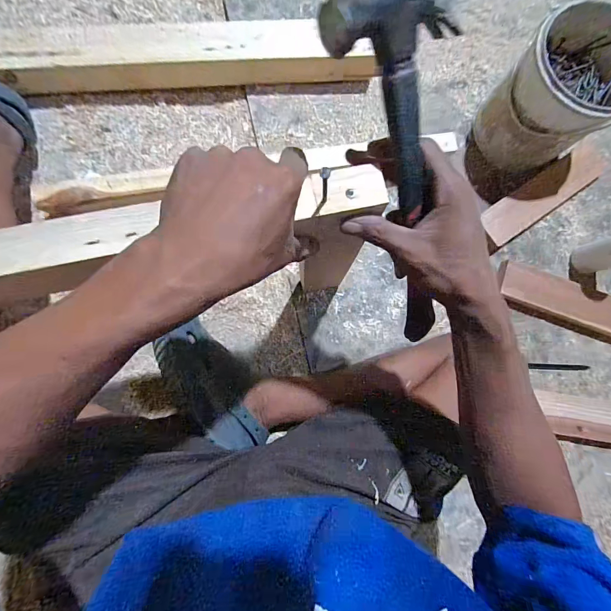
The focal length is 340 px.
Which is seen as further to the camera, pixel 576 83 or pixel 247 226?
pixel 576 83

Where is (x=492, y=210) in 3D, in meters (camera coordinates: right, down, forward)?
(0.348, -0.177, 0.611)

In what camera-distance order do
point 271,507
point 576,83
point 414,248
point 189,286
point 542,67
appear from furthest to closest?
point 576,83, point 542,67, point 271,507, point 414,248, point 189,286

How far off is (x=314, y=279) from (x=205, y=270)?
0.40 m

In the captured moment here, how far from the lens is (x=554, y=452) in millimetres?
303

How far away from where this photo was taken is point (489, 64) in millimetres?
658

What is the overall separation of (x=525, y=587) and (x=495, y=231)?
0.53m

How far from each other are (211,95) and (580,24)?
628mm

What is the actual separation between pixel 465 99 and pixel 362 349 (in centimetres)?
53.4

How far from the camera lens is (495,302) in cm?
27.1

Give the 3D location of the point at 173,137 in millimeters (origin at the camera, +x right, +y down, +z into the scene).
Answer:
(-240, -307, 614)

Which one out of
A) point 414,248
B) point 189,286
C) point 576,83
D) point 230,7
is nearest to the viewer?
point 189,286

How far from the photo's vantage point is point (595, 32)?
512mm

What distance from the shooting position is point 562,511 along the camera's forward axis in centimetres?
29.7

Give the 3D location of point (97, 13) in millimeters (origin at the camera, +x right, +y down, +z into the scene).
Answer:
(-380, -536, 616)

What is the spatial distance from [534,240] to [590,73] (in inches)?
10.92

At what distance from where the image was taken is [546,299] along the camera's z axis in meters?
0.61

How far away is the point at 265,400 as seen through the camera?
0.54 meters

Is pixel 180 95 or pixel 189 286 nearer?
pixel 189 286

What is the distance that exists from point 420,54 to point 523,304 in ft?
1.71

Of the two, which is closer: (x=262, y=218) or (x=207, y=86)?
(x=262, y=218)

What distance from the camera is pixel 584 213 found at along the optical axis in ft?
2.10

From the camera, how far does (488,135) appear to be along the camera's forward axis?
0.60 meters
